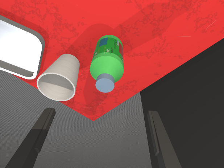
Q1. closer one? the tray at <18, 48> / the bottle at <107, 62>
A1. The bottle

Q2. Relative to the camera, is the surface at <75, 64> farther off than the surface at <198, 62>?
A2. No

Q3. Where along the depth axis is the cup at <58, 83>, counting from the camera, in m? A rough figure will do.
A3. 0.34 metres

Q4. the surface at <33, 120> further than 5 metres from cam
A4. No

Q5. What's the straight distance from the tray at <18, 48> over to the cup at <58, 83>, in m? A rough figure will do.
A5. 0.12 metres

